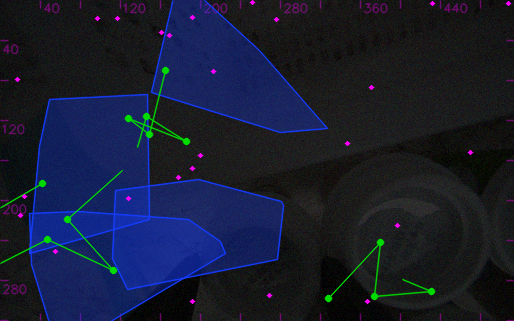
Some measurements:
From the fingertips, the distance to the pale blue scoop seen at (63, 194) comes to 21.9 centimetres.
